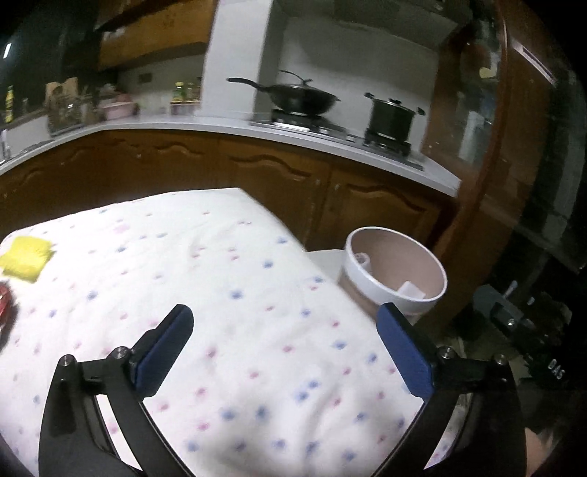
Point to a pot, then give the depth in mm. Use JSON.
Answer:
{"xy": [393, 116], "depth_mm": 780}

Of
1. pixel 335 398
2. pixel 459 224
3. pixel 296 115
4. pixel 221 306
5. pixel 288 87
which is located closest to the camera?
pixel 335 398

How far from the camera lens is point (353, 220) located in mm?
832

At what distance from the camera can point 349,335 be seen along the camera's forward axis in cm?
24.0

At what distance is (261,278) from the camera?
30.2 cm

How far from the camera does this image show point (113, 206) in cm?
39.0

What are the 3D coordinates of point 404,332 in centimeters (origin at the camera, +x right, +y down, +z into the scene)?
(5.0, 3.8, 7.7)

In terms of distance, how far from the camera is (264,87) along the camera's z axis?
82.5 centimetres

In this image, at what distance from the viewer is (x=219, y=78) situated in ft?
3.083

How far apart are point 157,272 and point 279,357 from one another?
195mm

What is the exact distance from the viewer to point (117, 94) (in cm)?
120.5

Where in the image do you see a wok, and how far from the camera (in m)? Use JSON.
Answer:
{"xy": [297, 97], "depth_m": 0.840}

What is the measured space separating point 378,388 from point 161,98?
192.0cm

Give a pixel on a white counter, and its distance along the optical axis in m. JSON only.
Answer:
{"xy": [257, 128], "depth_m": 0.784}

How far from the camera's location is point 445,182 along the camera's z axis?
2.156ft

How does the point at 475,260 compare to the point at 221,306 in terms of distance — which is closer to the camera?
the point at 221,306

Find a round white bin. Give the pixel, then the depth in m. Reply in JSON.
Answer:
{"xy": [394, 272], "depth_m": 0.453}

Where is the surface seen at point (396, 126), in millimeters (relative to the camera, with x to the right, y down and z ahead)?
(497, -501, 807)

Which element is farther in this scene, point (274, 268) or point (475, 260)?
point (475, 260)

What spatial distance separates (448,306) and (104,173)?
2.003m

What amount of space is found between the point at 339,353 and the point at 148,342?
8.10 inches
